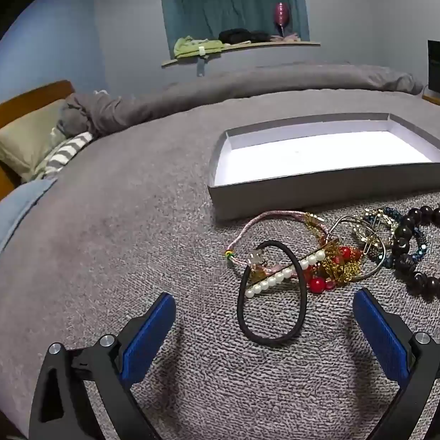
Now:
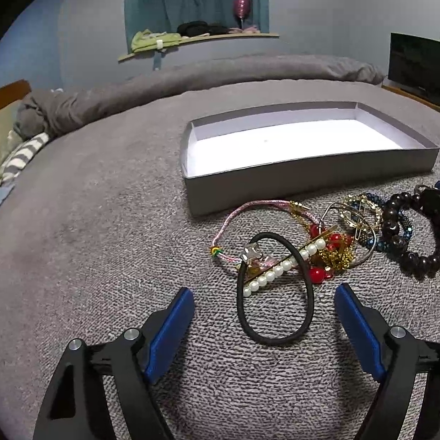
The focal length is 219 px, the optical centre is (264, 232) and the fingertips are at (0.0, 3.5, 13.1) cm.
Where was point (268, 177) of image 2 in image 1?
[290, 189]
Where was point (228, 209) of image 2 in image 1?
[250, 216]
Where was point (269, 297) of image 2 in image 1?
[269, 300]
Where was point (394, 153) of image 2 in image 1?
[417, 167]
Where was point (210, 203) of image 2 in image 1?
[234, 210]
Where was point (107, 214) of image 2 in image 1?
[142, 213]
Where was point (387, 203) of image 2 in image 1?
[403, 219]
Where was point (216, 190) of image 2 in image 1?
[239, 199]
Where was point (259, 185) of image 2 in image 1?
[281, 196]
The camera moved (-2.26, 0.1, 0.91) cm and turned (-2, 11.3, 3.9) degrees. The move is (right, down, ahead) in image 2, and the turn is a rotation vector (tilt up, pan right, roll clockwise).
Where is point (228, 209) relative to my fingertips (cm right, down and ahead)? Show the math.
In image 1: (250, 216)
Lens distortion: small
Corrected for the turn = (250, 216) rotated by (2, -11.3, -3.9) degrees = (204, 210)
Disparity in x = 204 - 228 = -24 px
Pixels from centre = 204 - 264 = -60 px
Depth = (focal length * move right - pixels from centre * move ahead) / disparity = (219 * (-2.26) - (-60) * 0.91) / (-24) = (-494.94 - (-54.6)) / (-24) = -440.34 / (-24) = 18.3 cm
Right of the camera = (x - centre x) * depth / focal length = (228 - 264) * 18.3 / 219 = -3.0 cm
Down from the camera = (y - centre y) * depth / focal length = (209 - 232) * 18.3 / 219 = -1.9 cm
From the fingertips = (right, down, depth) - fingertips = (-3.0, -1.9, 18.3) - (0.0, 3.5, 13.1) = (-3.0, -5.4, 5.2) cm
Would closing now pinch that exact spot? no
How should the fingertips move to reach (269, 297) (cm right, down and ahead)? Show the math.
In image 1: (269, 300)
Lens distortion: small
Corrected for the turn = (269, 300) rotated by (2, -11.3, -3.9) degrees = (230, 293)
Disparity in x = 230 - 269 = -39 px
Pixels from centre = 230 - 264 = -34 px
Depth = (focal length * move right - pixels from centre * move ahead) / disparity = (219 * (-2.26) - (-34) * 0.91) / (-39) = (-494.94 - (-30.94)) / (-39) = -464 / (-39) = 11.9 cm
Right of the camera: about 0.3 cm
Down from the camera: about 3.7 cm
From the fingertips = (right, down, depth) - fingertips = (0.3, 3.7, 11.9) - (0.0, 3.5, 13.1) = (0.3, 0.2, -1.2) cm
Would closing now pinch that exact spot? yes
